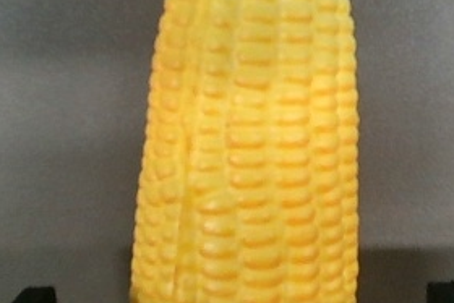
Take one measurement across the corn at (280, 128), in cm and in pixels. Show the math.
True size: about 4.2 cm
Opposite edges: (148, 124), (357, 131)
Size in the image = sqrt((357 - 148)^2 + (131 - 124)^2) = 209 px
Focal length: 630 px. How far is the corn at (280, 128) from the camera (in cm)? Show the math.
Distance from the camera = focal length * true size / size in the image = 630 * 4.2 / 209 = 12.7 cm
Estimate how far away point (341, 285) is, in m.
0.126
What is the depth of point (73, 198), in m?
0.156
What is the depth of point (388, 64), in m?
0.148
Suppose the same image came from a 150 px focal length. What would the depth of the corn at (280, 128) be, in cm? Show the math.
Distance from the camera = focal length * true size / size in the image = 150 * 4.2 / 209 = 3.0 cm
